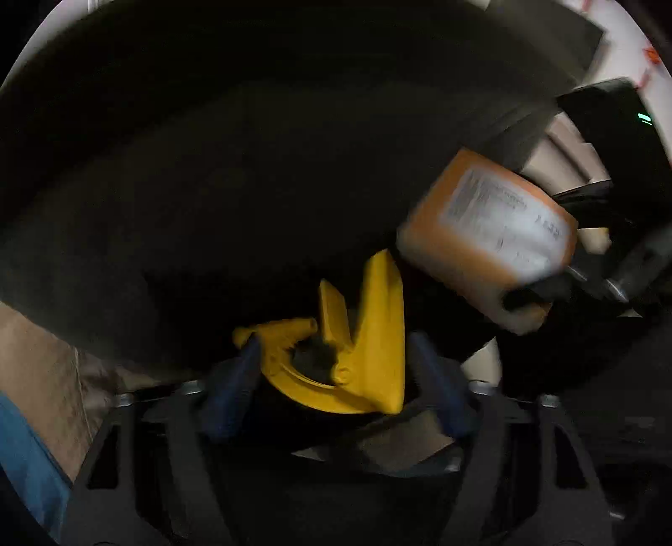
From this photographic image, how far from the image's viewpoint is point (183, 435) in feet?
0.174
